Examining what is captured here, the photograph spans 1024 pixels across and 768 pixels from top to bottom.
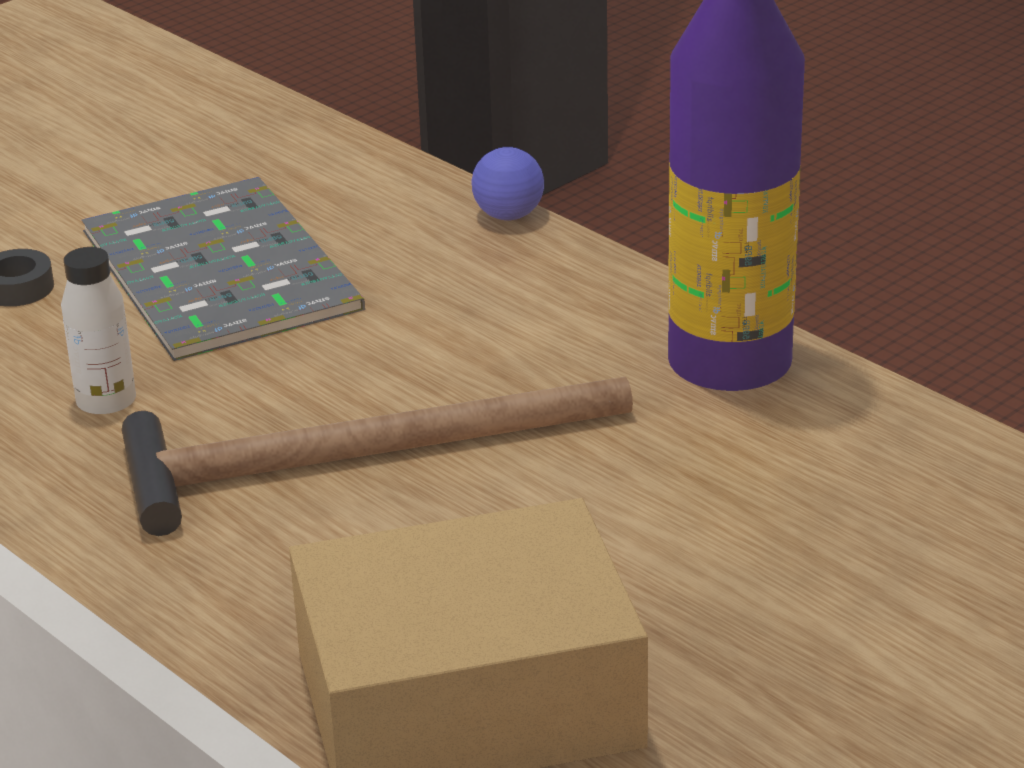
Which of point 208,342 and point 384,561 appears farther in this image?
point 208,342

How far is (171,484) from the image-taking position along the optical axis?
1.536 m

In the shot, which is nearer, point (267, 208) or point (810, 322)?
point (267, 208)

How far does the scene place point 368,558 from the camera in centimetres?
136.2

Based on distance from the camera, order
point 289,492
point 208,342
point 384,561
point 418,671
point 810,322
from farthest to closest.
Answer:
point 810,322 > point 208,342 > point 289,492 > point 384,561 > point 418,671

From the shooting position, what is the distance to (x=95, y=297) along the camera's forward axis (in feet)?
5.257

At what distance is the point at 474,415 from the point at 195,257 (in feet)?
1.073

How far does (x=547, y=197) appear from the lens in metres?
3.520

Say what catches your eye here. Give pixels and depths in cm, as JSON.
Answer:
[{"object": "hammer", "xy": [344, 440], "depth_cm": 157.5}]

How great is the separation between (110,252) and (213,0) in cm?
242.9

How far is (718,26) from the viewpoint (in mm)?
1524

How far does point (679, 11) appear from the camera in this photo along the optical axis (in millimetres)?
4071

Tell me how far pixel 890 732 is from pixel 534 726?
0.206 meters

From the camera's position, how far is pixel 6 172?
6.422 feet

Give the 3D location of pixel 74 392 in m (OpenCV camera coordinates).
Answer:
(-0.305, 0.006, 1.656)

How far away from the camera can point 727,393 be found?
164.6 cm

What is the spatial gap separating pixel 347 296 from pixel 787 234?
0.345m

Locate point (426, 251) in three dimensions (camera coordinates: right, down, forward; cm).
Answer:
(-6.6, -10.2, 182.6)
